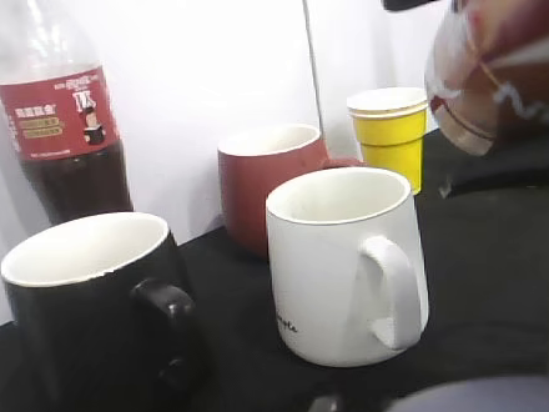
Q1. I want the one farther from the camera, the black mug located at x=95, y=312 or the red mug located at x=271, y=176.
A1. the red mug

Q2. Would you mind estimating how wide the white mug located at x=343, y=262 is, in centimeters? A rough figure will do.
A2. 8 centimeters

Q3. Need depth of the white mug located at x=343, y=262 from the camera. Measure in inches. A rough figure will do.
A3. 12 inches

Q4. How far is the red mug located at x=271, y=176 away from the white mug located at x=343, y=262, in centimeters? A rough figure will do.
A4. 16 centimeters

